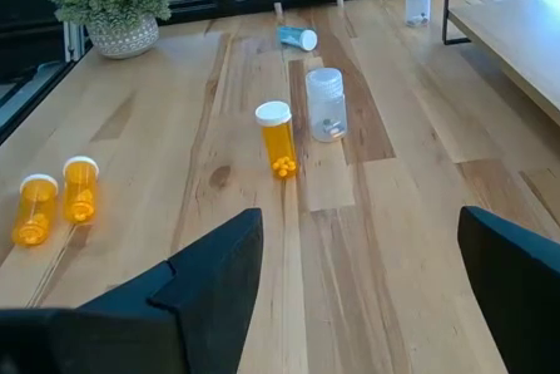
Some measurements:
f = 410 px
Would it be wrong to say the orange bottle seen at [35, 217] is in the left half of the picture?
no
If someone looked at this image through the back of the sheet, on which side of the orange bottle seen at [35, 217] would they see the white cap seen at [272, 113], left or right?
left
